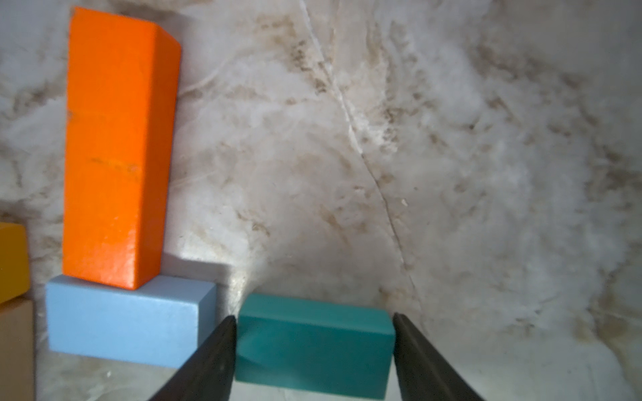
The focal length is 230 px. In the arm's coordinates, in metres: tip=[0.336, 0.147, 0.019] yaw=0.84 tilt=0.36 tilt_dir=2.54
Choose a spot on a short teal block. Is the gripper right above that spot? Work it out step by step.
Short teal block: pixel (313, 344)
Going straight down, the gripper lands at: (317, 327)
Gap right in the image ~ -0.001 m
Gap up in the image ~ 0.001 m
Image right, in the arm's axes = (cos(yaw), sin(yaw)) = (cos(0.84), sin(0.84)) = (0.667, 0.745)
Image up, in the arm's axes = (-sin(yaw), cos(yaw)) = (-0.745, 0.667)
Move = gap right * image right + gap up * image up = -0.001 * (0.667, 0.745) + 0.001 * (-0.745, 0.667) = (-0.001, 0.000) m
Goal = tip + move = (0.336, 0.147) + (-0.001, 0.000) = (0.335, 0.147) m
Distance to move = sqrt((-0.001)**2 + 0.000**2) = 0.001 m
Lined up (within 0.02 m)? 0.001 < 0.02, so yes
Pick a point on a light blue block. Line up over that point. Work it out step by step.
Light blue block: pixel (125, 322)
Going straight down, the gripper lands at: (317, 327)
Gap right in the image ~ -0.073 m
Gap up in the image ~ 0.008 m
Image right, in the arm's axes = (cos(yaw), sin(yaw)) = (cos(0.84), sin(0.84)) = (0.667, 0.745)
Image up, in the arm's axes = (-sin(yaw), cos(yaw)) = (-0.745, 0.667)
Move = gap right * image right + gap up * image up = -0.073 * (0.667, 0.745) + 0.008 * (-0.745, 0.667) = (-0.055, -0.049) m
Goal = tip + move = (0.336, 0.147) + (-0.055, -0.049) = (0.281, 0.098) m
Distance to move = sqrt((-0.055)**2 + (-0.049)**2) = 0.074 m
Lined up before the move (within 0.02 m)? 0.074 >= 0.02, so no
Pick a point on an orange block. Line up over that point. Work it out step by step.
Orange block: pixel (118, 149)
Going straight down, the gripper lands at: (317, 327)
Gap right in the image ~ -0.069 m
Gap up in the image ~ 0.068 m
Image right, in the arm's axes = (cos(yaw), sin(yaw)) = (cos(0.84), sin(0.84)) = (0.667, 0.745)
Image up, in the arm's axes = (-sin(yaw), cos(yaw)) = (-0.745, 0.667)
Move = gap right * image right + gap up * image up = -0.069 * (0.667, 0.745) + 0.068 * (-0.745, 0.667) = (-0.097, -0.006) m
Goal = tip + move = (0.336, 0.147) + (-0.097, -0.006) = (0.239, 0.141) m
Distance to move = sqrt((-0.097)**2 + (-0.006)**2) = 0.097 m
Lined up before the move (within 0.02 m)? 0.097 >= 0.02, so no
